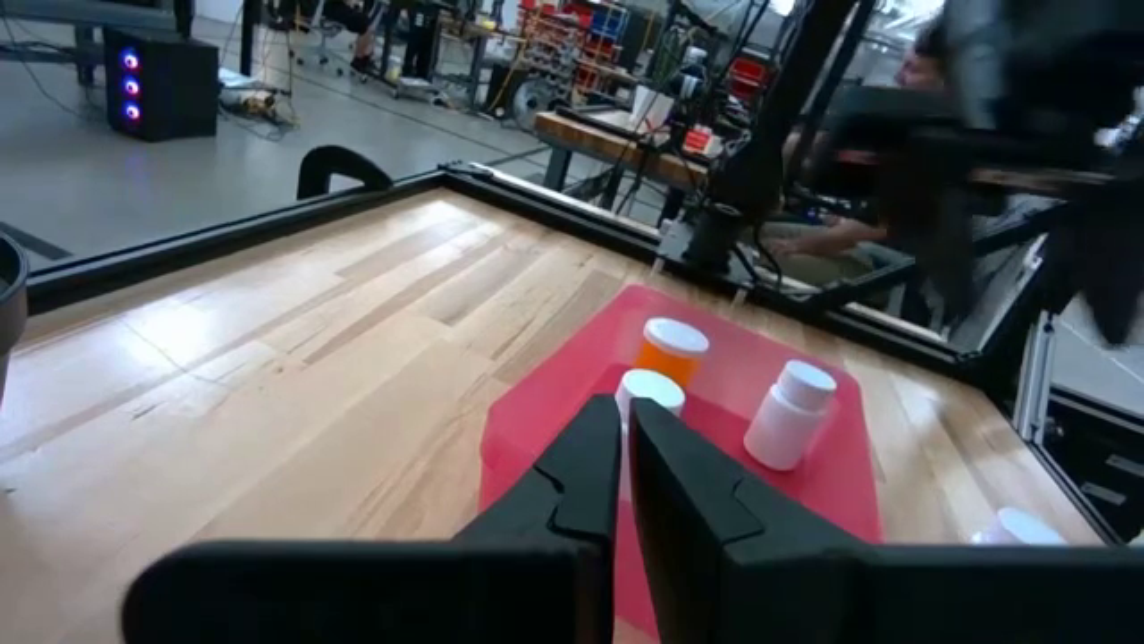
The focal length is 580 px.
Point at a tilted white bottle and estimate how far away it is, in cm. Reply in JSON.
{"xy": [787, 410], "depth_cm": 38.7}
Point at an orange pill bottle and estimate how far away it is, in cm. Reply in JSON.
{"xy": [674, 340], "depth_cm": 38.7}
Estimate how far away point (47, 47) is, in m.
2.967
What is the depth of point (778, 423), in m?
0.393
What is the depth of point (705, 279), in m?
0.710
